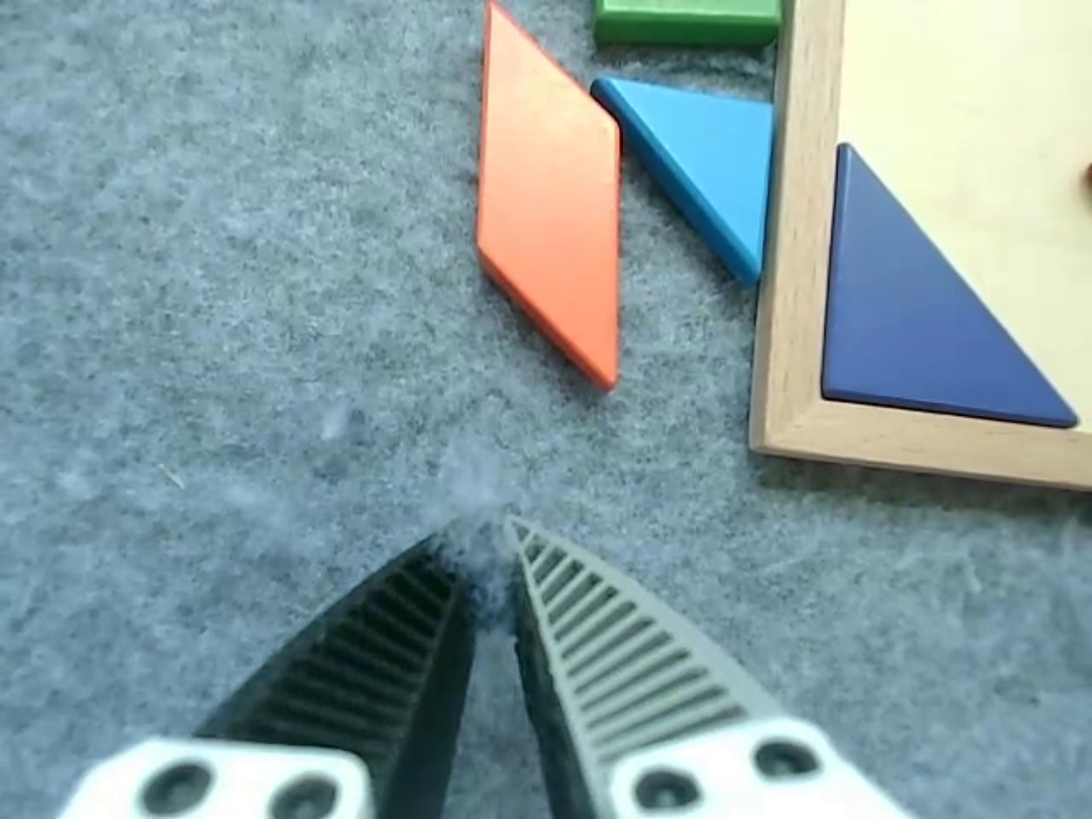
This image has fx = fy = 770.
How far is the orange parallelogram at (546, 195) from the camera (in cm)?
13.4
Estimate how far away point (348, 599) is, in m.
0.107
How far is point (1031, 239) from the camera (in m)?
0.146
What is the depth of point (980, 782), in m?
0.133
